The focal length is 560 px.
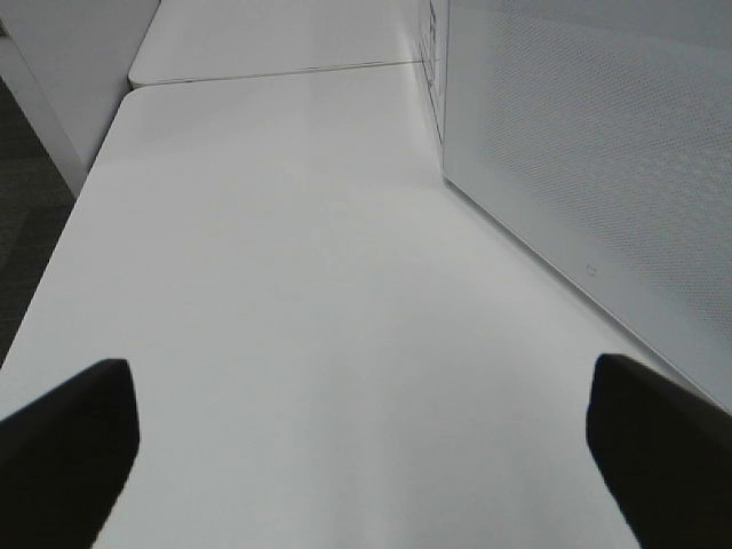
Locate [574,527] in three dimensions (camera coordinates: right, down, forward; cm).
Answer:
(12.1, 15.9, 32.6)

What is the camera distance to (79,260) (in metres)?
0.510

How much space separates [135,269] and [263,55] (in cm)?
36.7

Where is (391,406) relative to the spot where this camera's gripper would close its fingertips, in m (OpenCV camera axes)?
(0.019, 0.076, 0.266)

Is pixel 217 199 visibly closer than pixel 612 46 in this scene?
No

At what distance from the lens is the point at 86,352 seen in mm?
440

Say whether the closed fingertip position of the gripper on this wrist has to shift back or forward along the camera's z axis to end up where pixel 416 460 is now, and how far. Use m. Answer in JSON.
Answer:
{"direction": "forward", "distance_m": 0.239}

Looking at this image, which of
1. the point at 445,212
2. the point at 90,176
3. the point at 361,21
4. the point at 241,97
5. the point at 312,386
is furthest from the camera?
the point at 361,21

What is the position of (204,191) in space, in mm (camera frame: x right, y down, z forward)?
(-158, -57, 561)

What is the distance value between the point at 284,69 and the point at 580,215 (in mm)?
448

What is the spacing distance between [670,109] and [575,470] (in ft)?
0.712

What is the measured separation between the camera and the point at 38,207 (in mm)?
1545

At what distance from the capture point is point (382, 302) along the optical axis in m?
0.448

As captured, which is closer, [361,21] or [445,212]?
[445,212]

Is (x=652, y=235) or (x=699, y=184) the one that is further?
(x=652, y=235)

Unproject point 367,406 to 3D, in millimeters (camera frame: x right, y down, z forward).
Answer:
(3, 108, 388)

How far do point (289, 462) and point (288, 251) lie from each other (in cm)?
18.8

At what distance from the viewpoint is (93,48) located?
0.647 meters

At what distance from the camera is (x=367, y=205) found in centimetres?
52.7

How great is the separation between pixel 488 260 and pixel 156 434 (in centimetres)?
28.4

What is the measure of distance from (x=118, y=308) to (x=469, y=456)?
302mm

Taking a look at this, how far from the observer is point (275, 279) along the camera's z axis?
47.4 cm

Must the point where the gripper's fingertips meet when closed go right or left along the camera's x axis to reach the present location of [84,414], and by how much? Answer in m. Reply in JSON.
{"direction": "left", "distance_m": 0.048}

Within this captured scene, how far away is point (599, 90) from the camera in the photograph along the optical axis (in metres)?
0.335

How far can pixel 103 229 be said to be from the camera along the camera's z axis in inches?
21.08

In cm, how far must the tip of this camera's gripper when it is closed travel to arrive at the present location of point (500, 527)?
25.8

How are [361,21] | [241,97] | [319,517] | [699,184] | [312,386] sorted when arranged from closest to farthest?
[699,184], [319,517], [312,386], [241,97], [361,21]
